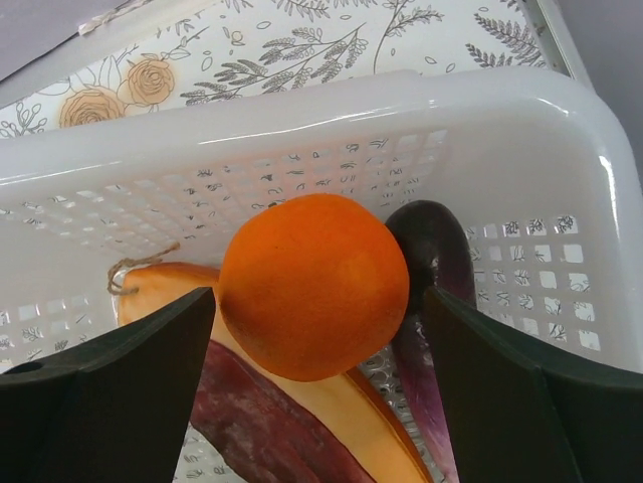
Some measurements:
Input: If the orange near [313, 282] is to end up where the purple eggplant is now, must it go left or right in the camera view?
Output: Right
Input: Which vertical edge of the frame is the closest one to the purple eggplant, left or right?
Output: Right
